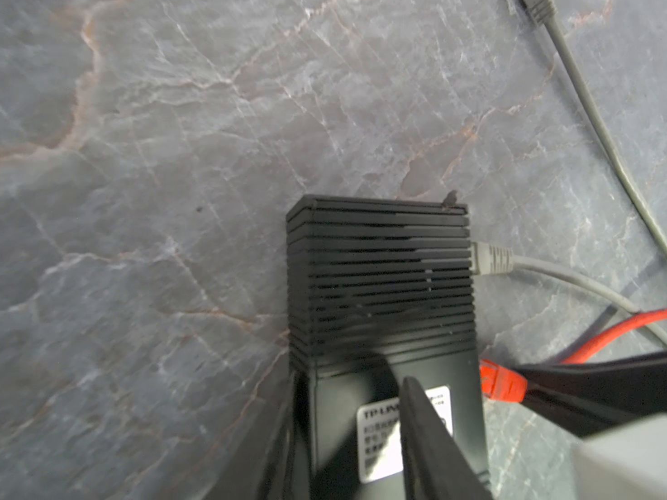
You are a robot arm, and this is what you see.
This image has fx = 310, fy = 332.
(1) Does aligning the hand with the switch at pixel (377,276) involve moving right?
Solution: yes
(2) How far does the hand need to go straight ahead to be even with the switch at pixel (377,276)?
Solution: 2.0 cm
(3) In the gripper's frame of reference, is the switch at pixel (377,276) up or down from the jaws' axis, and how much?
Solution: up: 2.9 cm
